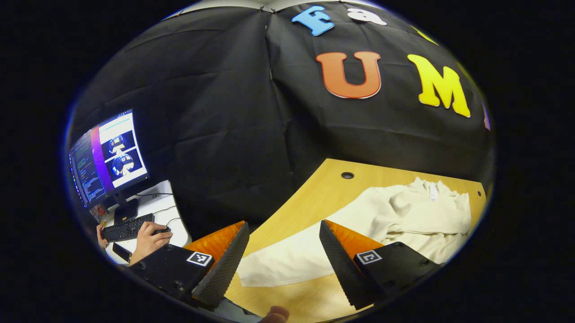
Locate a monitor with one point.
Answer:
(108, 157)

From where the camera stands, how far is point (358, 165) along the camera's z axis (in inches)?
25.34

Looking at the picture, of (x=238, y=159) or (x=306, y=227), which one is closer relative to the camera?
(x=306, y=227)

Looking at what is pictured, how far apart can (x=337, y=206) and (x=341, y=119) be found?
448 millimetres

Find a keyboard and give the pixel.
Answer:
(126, 227)

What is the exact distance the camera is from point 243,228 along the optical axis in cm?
12.5

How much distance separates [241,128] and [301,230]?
0.604 meters

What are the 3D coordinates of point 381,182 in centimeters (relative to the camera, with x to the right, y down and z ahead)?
(38.1, 8.2, 48.7)

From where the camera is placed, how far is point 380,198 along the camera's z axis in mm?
377

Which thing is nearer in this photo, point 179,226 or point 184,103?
point 179,226

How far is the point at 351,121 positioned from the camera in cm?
59.4

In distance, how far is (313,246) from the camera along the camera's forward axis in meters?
0.282

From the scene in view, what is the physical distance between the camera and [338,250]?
0.085 meters

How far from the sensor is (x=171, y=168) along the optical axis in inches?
22.71

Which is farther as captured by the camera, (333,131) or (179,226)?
(333,131)

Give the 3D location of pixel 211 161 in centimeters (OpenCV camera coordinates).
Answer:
(-39.3, -1.9, 68.1)

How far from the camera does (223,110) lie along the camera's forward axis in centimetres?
61.3

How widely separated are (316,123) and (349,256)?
70.9cm

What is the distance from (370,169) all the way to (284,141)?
507 millimetres
